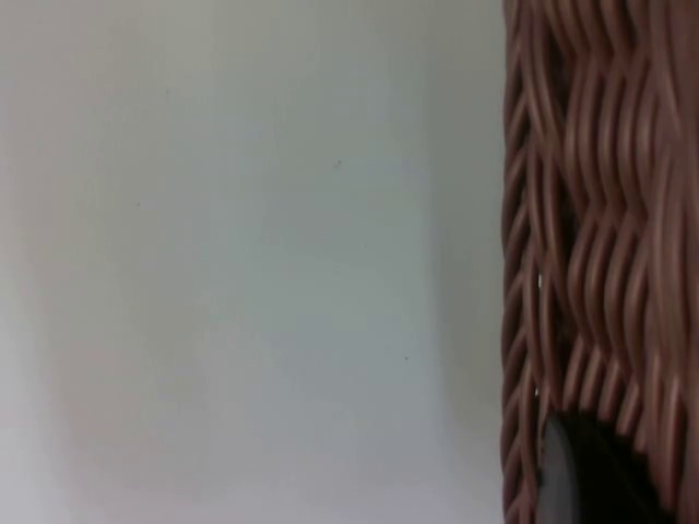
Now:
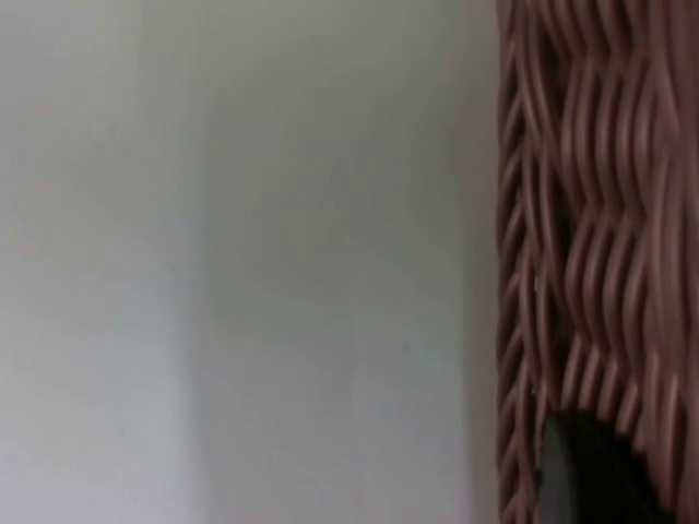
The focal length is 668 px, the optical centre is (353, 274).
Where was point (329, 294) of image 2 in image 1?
[278, 119]
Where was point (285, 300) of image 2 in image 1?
[247, 122]
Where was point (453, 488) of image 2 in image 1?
[383, 269]
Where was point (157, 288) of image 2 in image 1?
[158, 107]
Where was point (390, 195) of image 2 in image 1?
[316, 51]
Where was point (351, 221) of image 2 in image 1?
[289, 67]
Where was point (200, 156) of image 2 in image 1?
[181, 18]
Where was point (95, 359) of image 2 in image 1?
[121, 154]
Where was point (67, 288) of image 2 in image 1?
[99, 104]
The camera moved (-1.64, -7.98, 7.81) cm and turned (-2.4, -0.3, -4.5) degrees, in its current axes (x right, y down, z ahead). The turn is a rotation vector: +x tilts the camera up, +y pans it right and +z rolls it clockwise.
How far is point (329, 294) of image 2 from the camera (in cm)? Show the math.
In image 1: (278, 119)
Lens distortion: small
Without the rotation = (278, 119) rotated by (2.4, 0.3, 4.5) degrees = (294, 84)
Disparity in y = 84 - 294 = -210 px
Pixels from centre = 84 - 274 = -190 px
Depth = (focal length * move down - pixels from centre * move ahead) / disparity = (668 * (-7.98) - (-190) * 7.81) / (-210) = (-5330.64 - (-1483.9)) / (-210) = -3846.74 / (-210) = 18.3 cm
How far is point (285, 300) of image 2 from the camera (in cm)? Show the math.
In image 1: (247, 122)
Lens distortion: small
Without the rotation = (247, 122) rotated by (2.4, 0.3, 4.5) degrees = (263, 85)
Disparity in y = 85 - 300 = -215 px
Pixels from centre = 85 - 274 = -189 px
Depth = (focal length * move down - pixels from centre * move ahead) / disparity = (668 * (-7.98) - (-189) * 7.81) / (-215) = (-5330.64 - (-1476.09)) / (-215) = -3854.55 / (-215) = 17.9 cm
